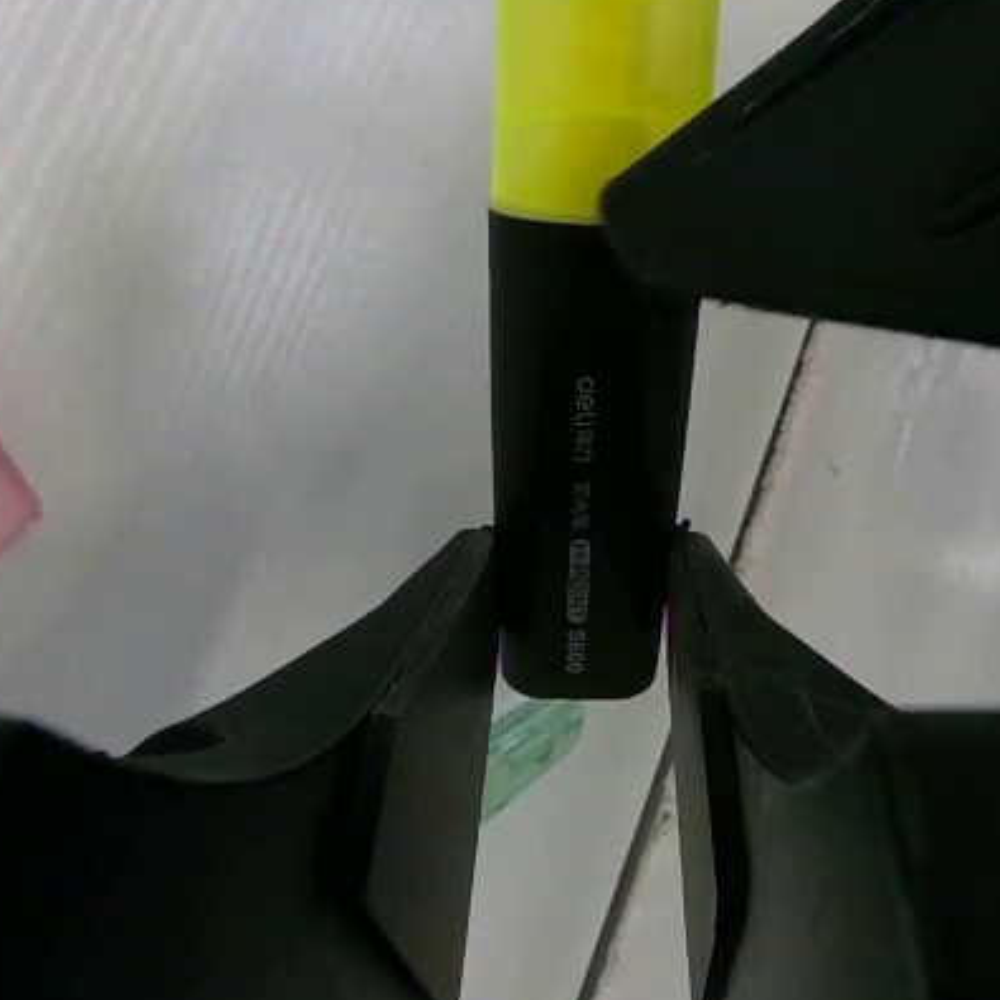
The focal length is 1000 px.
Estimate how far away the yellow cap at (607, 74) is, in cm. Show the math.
Physical size ≈ 2.5 cm
Edges: (494, 72), (712, 77)
Size in the image = √((712 - 494)² + (77 - 72)²) = 218 px
Distance = focal length · physical size / size in the image = 1000 · 2.5 / 218 = 11.5 cm
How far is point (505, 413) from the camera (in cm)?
13.1
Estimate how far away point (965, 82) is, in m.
0.094
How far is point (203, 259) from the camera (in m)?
0.239
